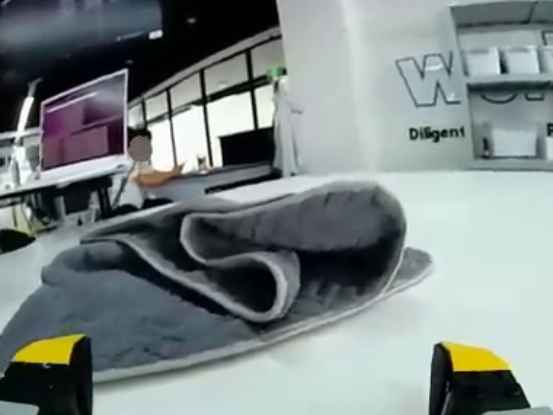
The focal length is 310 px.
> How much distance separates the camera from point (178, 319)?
7.3 inches or so.
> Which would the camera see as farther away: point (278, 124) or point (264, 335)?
Looks like point (278, 124).
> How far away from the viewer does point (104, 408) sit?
It's 4.4 inches away.
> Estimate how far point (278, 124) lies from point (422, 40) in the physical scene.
Around 62.4 inches, point to point.
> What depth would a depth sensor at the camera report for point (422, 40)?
Maybe 87.8 inches.
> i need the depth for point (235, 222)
It's 9.0 inches away.
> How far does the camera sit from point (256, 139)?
Maybe 153.2 inches.
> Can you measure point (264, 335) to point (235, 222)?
Close to 3.6 inches.
